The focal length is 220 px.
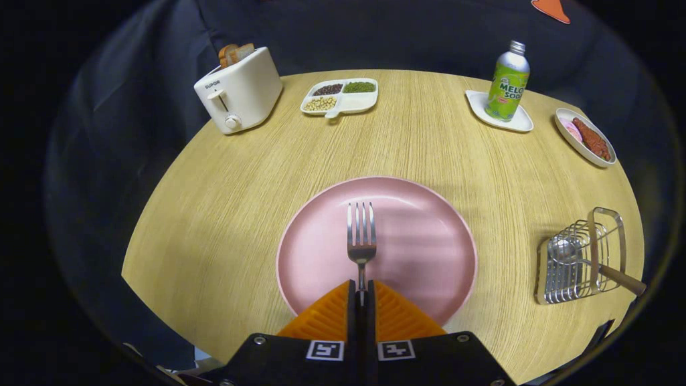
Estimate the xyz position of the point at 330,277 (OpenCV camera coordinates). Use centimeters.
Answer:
(-1.5, 10.4, 21.8)

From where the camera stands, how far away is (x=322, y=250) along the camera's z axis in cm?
23.8

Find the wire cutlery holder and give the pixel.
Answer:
(575, 265)

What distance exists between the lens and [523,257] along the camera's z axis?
18.3 centimetres

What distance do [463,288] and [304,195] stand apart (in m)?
0.237

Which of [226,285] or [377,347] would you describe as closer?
[377,347]

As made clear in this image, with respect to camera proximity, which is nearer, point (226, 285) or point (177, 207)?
point (226, 285)

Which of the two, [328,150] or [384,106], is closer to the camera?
[328,150]

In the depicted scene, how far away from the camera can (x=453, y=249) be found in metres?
0.204

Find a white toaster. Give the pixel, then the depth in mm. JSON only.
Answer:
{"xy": [240, 91], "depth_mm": 350}

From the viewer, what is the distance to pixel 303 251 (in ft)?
0.776

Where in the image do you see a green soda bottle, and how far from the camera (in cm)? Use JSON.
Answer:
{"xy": [508, 82], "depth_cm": 24.2}

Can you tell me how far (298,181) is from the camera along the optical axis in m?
0.320

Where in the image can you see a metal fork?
[361,240]

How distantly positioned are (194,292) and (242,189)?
0.662 ft

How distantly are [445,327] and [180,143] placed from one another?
112.0cm

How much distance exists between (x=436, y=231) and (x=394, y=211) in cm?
5.6

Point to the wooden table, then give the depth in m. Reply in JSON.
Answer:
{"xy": [229, 212], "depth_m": 0.305}

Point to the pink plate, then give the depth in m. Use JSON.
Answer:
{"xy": [423, 246], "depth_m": 0.219}

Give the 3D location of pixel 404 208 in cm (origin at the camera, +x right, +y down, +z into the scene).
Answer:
(7.2, 2.1, 25.1)

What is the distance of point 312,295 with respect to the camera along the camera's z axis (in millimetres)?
205

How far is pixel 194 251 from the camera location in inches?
10.55

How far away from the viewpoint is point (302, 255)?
234 millimetres
